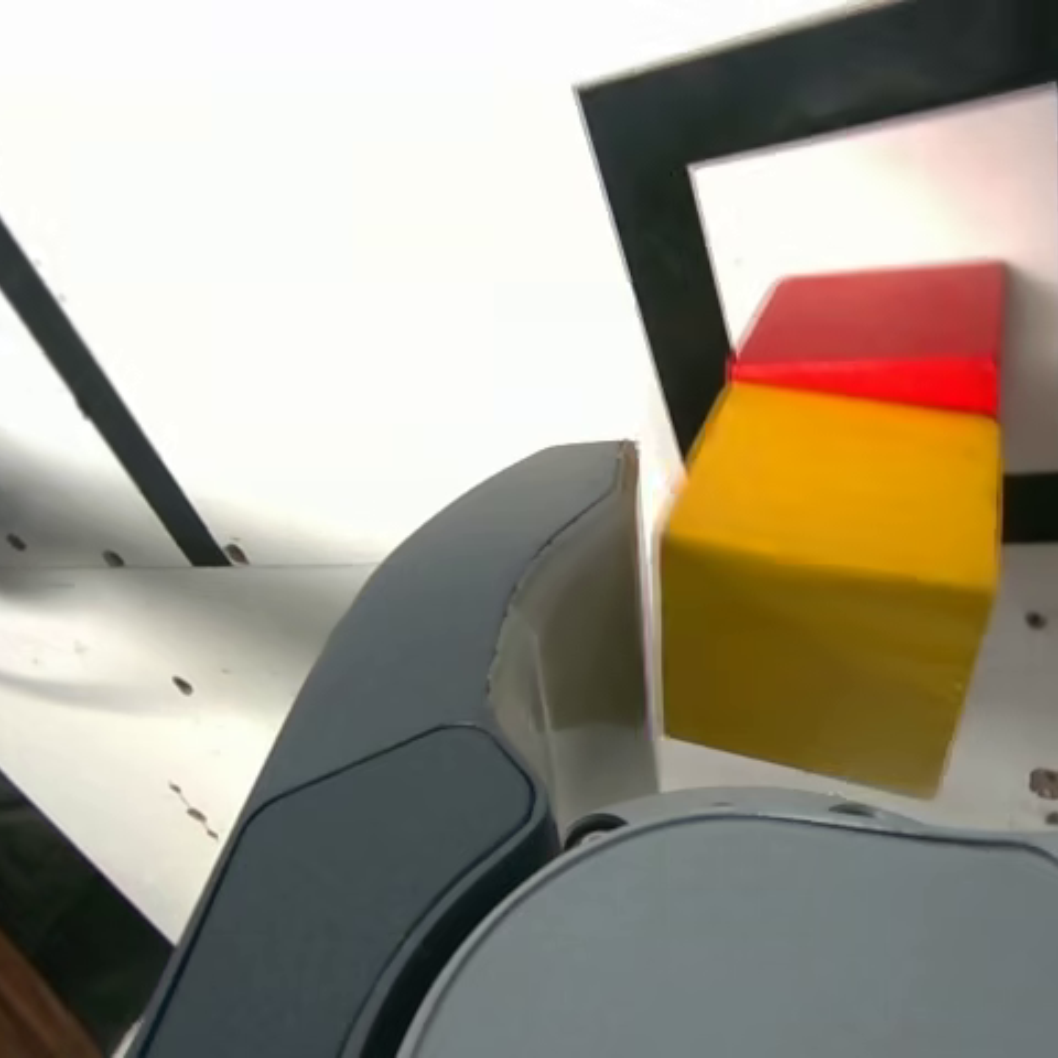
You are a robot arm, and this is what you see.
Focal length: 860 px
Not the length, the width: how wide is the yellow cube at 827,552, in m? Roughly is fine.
About 0.04m.
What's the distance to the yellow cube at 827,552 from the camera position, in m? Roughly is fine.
0.11m, roughly.
